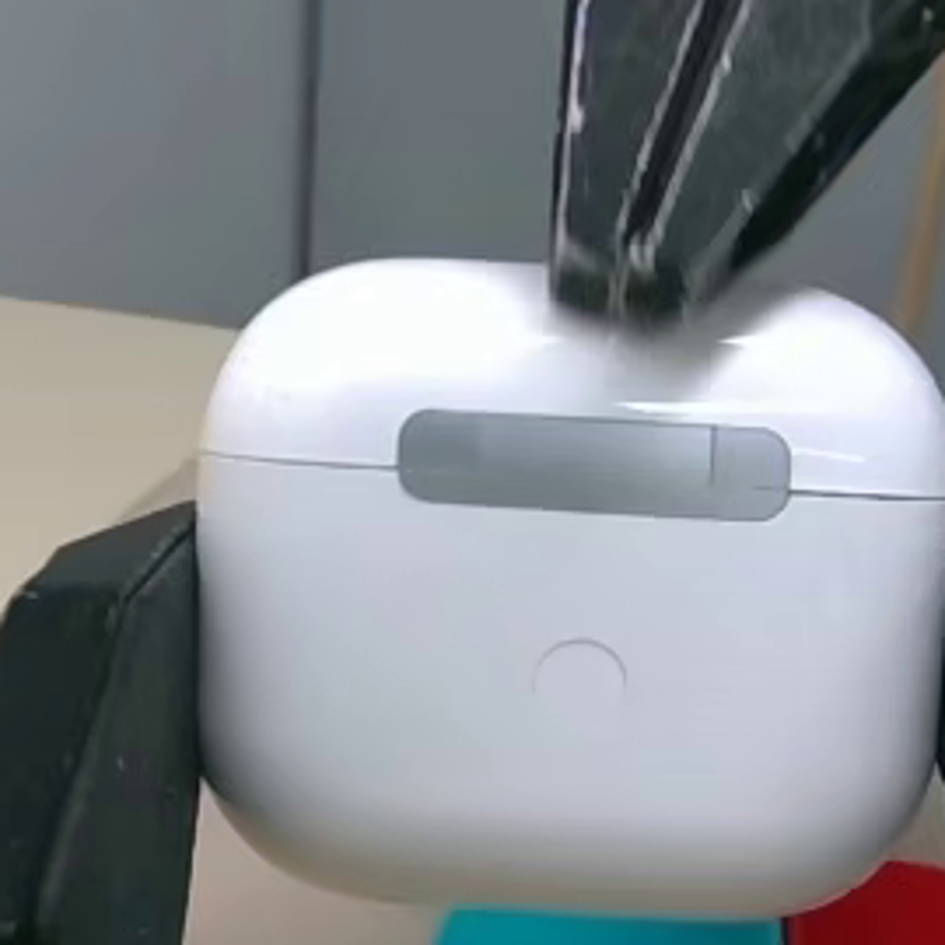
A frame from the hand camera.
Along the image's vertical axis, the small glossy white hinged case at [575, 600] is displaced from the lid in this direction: down.
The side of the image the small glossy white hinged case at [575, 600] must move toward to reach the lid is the left.
